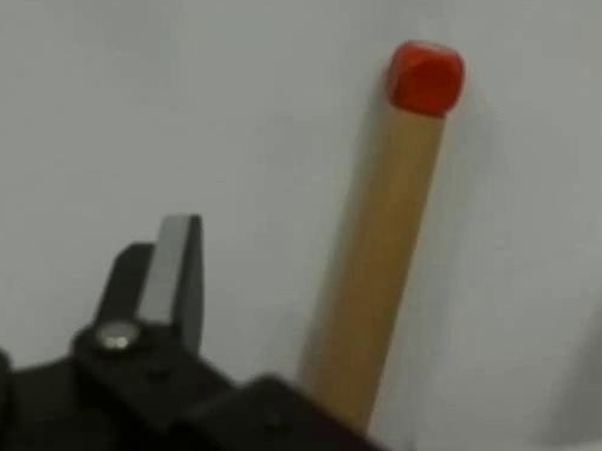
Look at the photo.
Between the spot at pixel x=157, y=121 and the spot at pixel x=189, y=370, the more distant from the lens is the spot at pixel x=157, y=121.
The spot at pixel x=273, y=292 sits 18 centimetres from the camera.
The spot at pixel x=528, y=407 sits 19 centimetres from the camera.
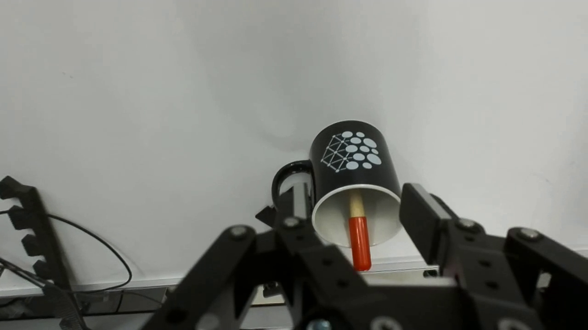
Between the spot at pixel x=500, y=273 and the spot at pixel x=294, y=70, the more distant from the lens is the spot at pixel x=294, y=70.
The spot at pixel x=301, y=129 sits 35 centimetres from the camera.
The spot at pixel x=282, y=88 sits 32 centimetres from the camera.
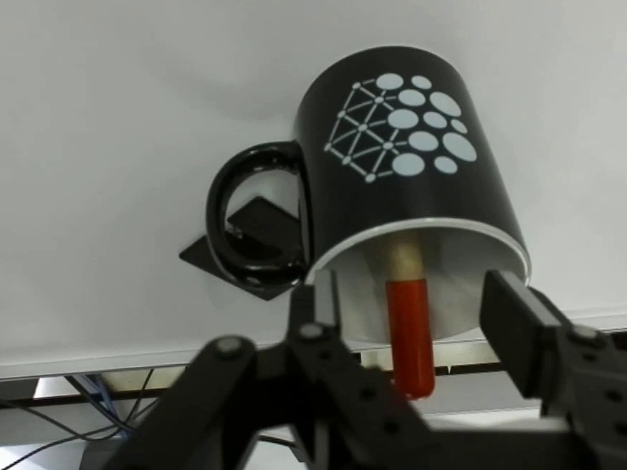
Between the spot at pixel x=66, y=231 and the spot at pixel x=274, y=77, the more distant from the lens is the spot at pixel x=66, y=231.
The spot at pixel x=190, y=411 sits 10 centimetres from the camera.
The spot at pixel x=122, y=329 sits 40 centimetres from the camera.
